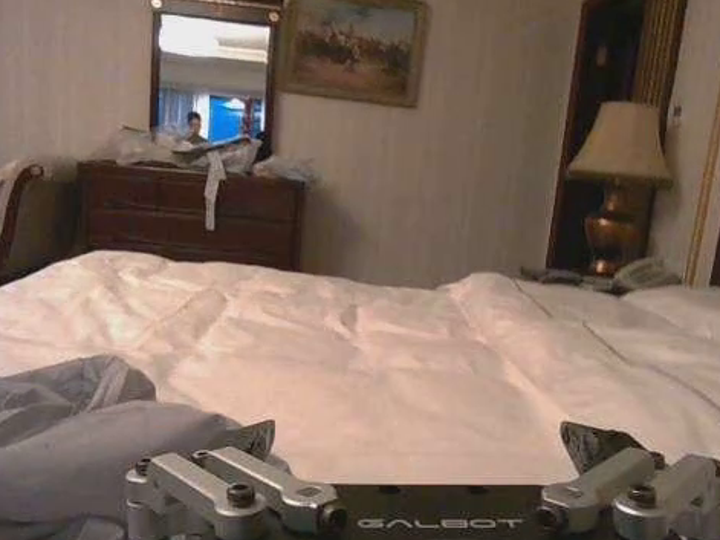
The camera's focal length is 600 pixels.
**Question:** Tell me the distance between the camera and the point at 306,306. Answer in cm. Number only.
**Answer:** 137

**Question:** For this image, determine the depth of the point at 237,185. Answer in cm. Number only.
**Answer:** 326

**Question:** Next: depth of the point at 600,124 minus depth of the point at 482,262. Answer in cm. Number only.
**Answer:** -141

